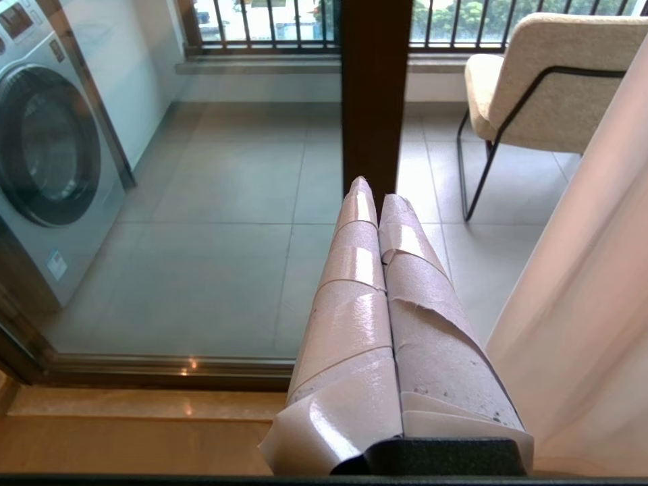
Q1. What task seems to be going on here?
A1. No clear task can be seen; the gripper is just pointed toward a balcony, holding nothing obvious.

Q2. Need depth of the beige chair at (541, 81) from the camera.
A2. 4.3 ft

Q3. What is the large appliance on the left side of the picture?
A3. A front-loading washing machine

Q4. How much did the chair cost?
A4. The photo can't show what the chair cost, so I can't tell.

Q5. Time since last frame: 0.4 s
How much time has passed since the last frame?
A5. 0.4 seconds have passed since the last frame.

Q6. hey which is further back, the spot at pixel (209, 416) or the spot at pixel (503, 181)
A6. The spot at pixel (503, 181)

